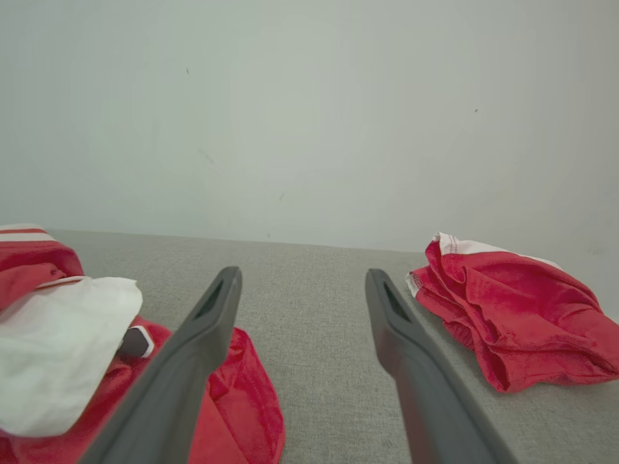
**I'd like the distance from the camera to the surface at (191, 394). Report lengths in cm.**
7 cm

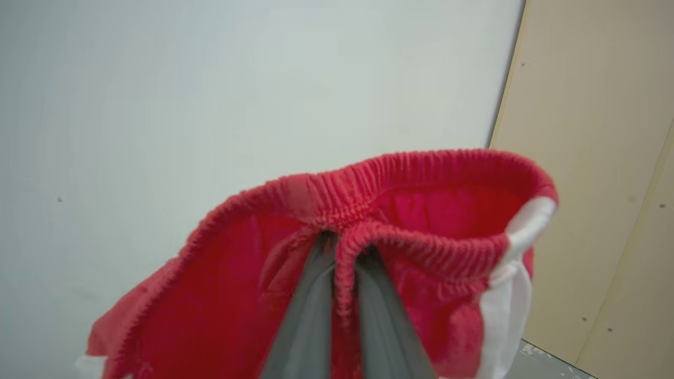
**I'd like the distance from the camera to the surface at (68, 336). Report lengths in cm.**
38 cm

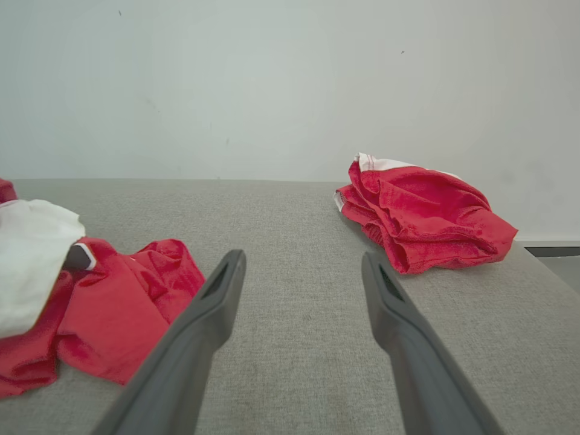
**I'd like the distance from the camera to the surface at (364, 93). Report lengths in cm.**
64 cm

